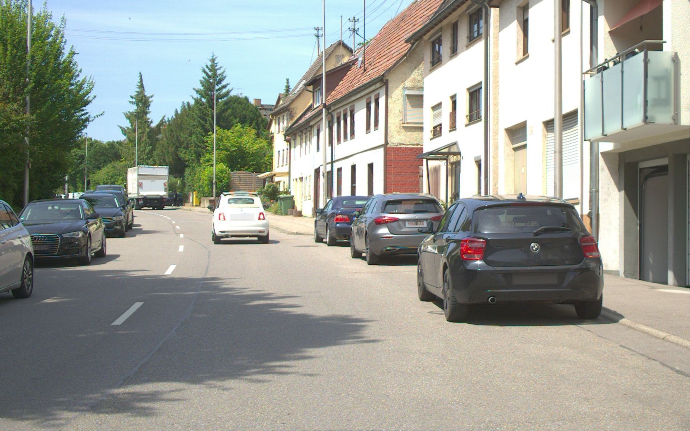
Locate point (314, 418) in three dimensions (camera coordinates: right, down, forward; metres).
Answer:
(-0.19, 1.39, 8.31)

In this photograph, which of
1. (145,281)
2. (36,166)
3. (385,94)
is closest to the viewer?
(145,281)

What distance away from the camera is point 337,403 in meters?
8.90

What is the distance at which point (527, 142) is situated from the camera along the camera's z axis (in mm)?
31519

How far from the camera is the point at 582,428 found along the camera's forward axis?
7.94 metres

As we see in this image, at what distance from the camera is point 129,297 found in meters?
18.3

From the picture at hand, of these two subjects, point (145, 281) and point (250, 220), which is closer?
point (145, 281)

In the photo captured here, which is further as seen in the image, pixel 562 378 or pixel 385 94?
pixel 385 94

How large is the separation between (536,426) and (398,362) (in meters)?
3.13

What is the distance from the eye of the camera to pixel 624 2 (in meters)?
22.0

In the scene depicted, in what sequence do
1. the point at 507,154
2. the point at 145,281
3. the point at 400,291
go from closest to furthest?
the point at 400,291, the point at 145,281, the point at 507,154

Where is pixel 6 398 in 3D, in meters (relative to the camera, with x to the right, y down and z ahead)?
(-2.53, 1.40, 9.26)

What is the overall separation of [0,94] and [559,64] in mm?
27053

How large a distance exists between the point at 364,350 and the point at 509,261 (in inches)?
91.4

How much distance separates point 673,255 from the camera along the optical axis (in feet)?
76.6

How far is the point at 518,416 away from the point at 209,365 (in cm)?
368

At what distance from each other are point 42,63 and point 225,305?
2717cm

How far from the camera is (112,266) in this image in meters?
26.1

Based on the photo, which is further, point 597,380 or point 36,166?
point 36,166

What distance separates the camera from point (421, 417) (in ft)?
27.4

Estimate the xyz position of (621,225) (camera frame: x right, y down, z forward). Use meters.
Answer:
(5.31, 0.27, 23.48)

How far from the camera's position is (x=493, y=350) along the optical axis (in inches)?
462

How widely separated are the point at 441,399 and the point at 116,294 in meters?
10.7
